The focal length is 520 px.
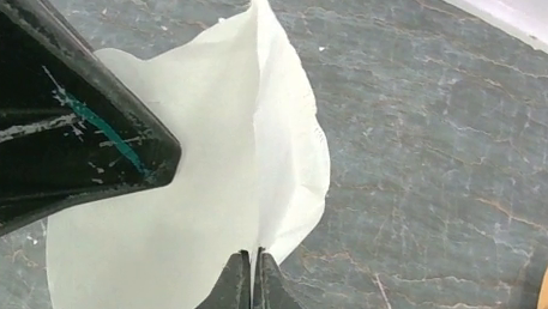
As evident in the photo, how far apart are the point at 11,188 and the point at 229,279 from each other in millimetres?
50

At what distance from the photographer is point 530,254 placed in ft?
1.422

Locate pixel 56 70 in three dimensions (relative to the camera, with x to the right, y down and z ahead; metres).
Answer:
(-0.039, -0.015, 0.093)

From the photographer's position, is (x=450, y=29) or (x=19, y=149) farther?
(x=450, y=29)

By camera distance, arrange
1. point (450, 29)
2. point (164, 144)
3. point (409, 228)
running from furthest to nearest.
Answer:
point (450, 29) → point (409, 228) → point (164, 144)

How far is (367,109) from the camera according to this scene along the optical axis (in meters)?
0.479

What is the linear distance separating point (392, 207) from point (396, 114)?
3.59 inches

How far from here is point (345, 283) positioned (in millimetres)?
407

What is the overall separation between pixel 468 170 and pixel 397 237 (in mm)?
94

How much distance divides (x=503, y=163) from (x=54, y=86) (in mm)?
447

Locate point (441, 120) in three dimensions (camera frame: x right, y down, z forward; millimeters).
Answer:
(153, -30, 482)

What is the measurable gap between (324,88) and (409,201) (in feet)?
0.423

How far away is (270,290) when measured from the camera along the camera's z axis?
0.107 metres

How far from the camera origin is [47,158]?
10.3 cm

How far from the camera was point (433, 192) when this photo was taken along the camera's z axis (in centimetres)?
45.0

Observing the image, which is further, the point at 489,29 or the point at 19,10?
the point at 489,29

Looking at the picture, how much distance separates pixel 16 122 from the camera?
0.093 meters

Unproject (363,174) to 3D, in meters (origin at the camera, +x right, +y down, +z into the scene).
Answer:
(0.077, 0.018, 0.450)

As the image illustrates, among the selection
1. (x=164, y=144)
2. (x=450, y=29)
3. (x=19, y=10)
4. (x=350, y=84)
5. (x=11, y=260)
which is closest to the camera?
(x=19, y=10)

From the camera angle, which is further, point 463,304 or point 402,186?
point 402,186

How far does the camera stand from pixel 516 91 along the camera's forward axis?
50.3cm

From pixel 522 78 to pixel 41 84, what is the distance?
1.659 feet

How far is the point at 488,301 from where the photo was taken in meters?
0.412
